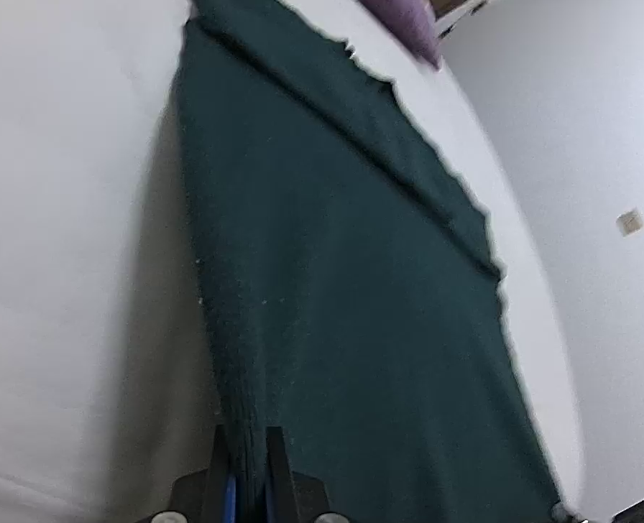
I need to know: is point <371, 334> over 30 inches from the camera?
Nope.
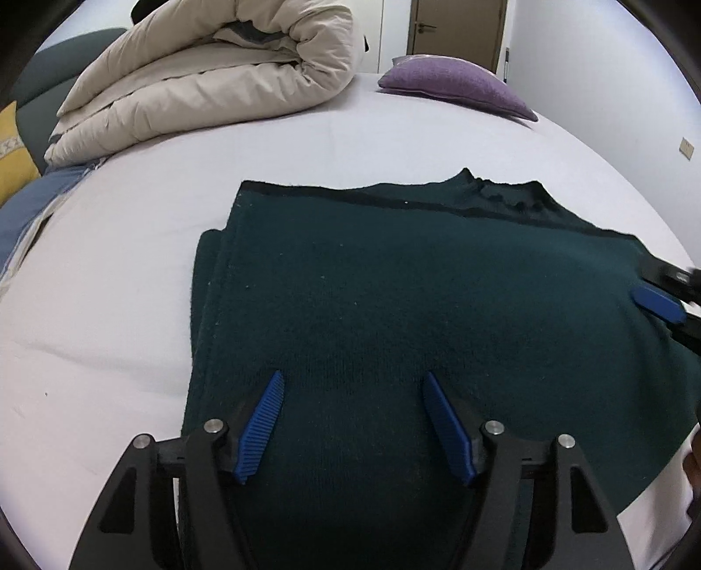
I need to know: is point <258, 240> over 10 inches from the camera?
Nope.
